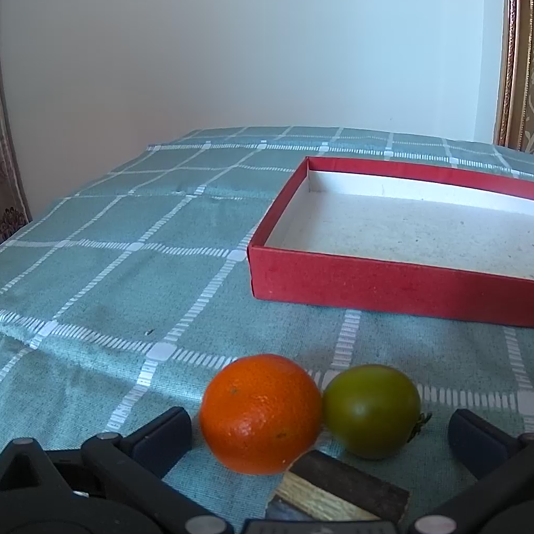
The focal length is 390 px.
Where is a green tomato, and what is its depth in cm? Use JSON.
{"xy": [371, 410], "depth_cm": 12.8}
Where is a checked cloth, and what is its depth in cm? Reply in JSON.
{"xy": [95, 280], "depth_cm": 24.0}
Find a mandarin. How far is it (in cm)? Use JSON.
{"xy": [261, 412], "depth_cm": 12.0}
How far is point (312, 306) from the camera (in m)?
0.219
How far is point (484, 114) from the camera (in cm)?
78.1
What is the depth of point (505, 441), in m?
0.099
